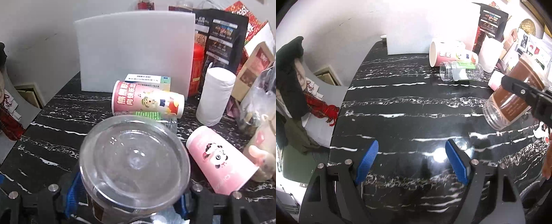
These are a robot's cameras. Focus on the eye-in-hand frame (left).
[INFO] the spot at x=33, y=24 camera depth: 54 cm
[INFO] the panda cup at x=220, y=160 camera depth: 19 cm
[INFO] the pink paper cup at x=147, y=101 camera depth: 32 cm
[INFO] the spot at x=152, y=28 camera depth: 32 cm
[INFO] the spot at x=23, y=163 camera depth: 26 cm
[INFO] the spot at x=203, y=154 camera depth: 22 cm
